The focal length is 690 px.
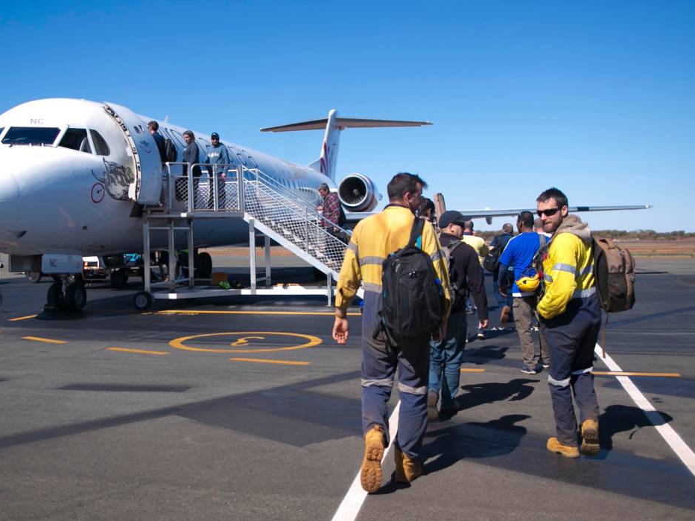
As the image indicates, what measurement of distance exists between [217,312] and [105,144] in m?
4.11

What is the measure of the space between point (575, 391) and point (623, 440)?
62cm

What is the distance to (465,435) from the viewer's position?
5687mm

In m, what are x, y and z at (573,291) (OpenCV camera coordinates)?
(1.61, 0.22, 5.06)

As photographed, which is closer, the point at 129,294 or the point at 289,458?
the point at 289,458

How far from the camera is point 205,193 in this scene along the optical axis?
1502 centimetres

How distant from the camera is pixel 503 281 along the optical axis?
931 centimetres

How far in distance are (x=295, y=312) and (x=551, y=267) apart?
9746 mm

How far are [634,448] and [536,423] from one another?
85 cm

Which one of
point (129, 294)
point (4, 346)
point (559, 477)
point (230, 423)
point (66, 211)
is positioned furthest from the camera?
point (129, 294)

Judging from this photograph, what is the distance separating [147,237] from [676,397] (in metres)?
10.5

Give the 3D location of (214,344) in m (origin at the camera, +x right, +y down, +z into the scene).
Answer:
(-1.99, 1.24, 10.17)

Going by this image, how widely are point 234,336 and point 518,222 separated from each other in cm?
469

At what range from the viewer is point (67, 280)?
14.2 m

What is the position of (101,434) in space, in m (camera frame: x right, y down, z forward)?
(-2.00, 1.41, 5.51)

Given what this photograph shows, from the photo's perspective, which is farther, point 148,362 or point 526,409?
point 148,362

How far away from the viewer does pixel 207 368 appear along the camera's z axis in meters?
8.28

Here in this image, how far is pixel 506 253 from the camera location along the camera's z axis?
908 centimetres

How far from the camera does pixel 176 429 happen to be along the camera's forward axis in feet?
18.6

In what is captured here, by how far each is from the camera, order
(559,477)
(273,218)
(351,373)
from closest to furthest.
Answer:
(559,477), (351,373), (273,218)

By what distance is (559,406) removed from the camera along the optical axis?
5.17m

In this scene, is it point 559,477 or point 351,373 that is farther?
point 351,373

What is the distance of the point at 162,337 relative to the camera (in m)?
10.8
